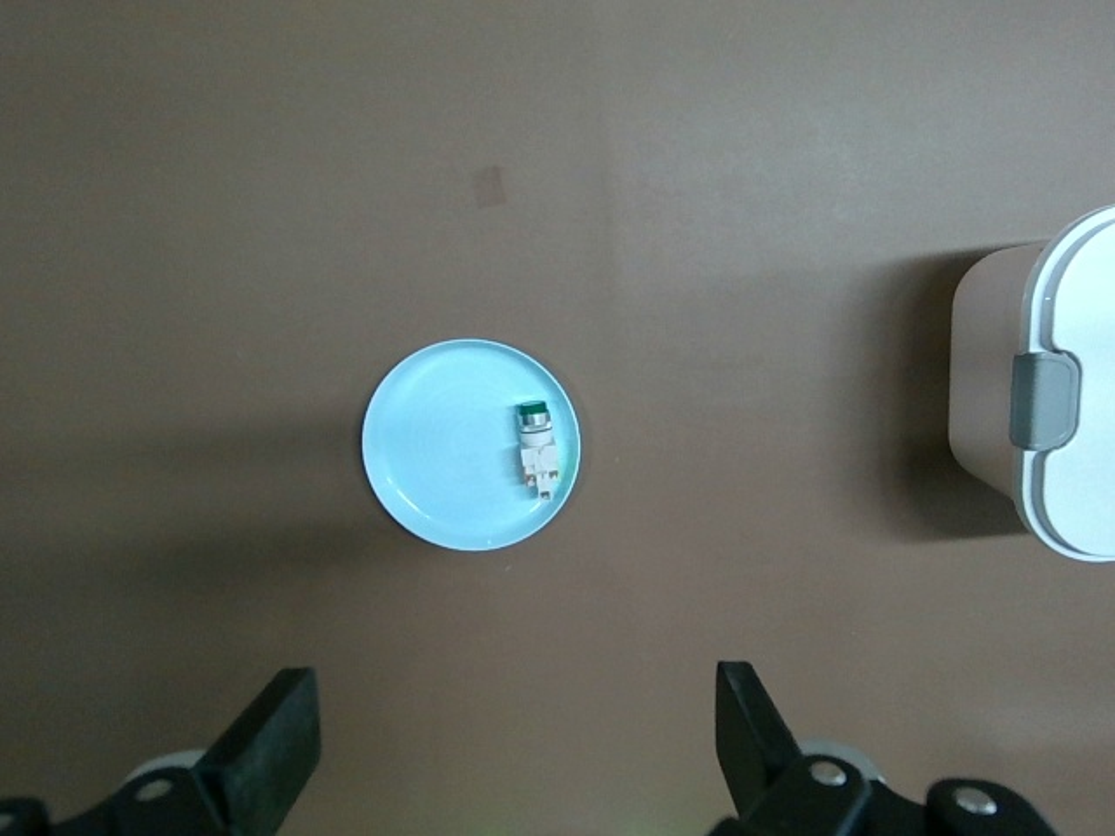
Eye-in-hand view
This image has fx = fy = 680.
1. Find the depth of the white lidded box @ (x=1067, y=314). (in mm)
427 mm.
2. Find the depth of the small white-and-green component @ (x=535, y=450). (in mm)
557 mm.
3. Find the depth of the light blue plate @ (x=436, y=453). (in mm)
587 mm.
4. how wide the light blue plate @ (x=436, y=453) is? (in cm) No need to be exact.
19 cm.
